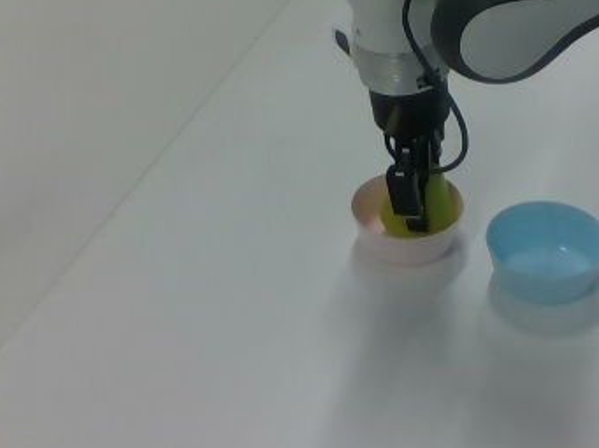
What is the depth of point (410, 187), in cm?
99.5
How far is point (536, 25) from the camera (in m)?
0.802
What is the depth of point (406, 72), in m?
0.938
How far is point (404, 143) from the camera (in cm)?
100.1
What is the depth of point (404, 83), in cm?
94.6
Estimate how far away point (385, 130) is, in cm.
100.3
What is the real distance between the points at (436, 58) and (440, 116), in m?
0.070
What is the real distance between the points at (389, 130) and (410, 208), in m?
0.081
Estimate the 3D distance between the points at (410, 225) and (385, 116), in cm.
13.0
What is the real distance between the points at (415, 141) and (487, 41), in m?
0.210
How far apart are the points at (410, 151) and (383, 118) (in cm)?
4.3
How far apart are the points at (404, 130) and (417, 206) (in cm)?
7.6
